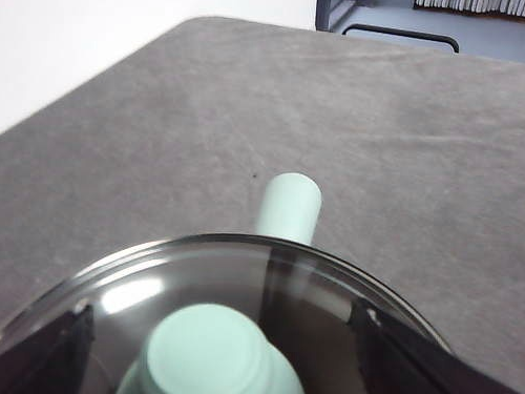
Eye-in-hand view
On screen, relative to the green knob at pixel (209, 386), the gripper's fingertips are higher.
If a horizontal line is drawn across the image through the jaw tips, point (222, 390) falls below it.
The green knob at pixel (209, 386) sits 22mm from the gripper's fingertips.
